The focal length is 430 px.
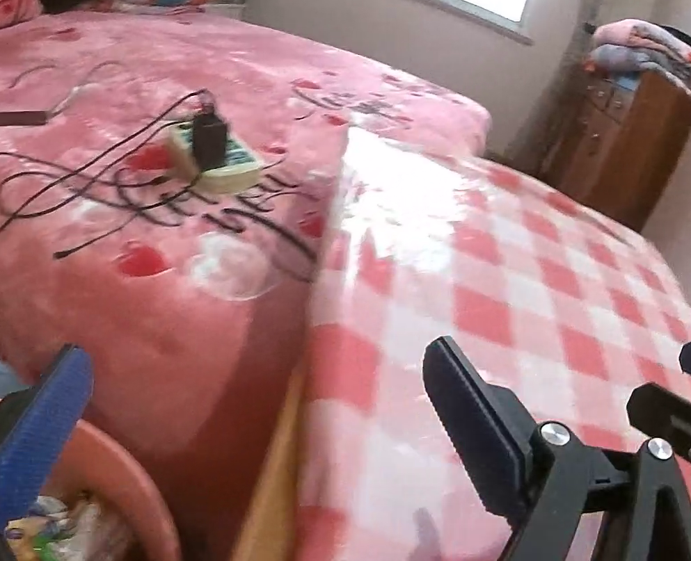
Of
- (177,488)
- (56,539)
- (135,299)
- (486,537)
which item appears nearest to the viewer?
(486,537)

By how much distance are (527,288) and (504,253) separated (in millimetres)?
55

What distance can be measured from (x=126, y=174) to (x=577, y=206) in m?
0.671

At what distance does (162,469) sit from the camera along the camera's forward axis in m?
0.302

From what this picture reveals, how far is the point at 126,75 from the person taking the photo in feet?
2.629

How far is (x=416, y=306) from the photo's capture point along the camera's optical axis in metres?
0.313

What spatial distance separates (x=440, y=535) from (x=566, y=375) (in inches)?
7.23

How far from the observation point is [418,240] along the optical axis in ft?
1.280

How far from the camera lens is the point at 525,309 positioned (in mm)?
359

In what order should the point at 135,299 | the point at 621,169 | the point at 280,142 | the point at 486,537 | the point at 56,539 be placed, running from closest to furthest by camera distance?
the point at 486,537
the point at 56,539
the point at 135,299
the point at 280,142
the point at 621,169

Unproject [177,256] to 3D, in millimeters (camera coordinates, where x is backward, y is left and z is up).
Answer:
(-400, 166, 22)

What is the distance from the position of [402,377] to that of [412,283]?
101mm

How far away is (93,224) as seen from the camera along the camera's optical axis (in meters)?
0.395

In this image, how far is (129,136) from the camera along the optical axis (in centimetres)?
58.4

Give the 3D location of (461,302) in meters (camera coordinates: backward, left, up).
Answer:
(-0.335, -0.094, -0.019)

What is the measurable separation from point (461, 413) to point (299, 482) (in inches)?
4.48

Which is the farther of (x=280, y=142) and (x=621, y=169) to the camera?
(x=621, y=169)

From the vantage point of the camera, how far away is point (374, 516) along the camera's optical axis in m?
0.173

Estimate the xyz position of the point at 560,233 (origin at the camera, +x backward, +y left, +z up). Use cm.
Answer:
(-52.0, -29.2, 5.3)

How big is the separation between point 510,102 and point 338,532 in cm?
280.8

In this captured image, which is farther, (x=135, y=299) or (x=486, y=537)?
(x=135, y=299)

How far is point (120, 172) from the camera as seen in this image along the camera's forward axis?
499 millimetres
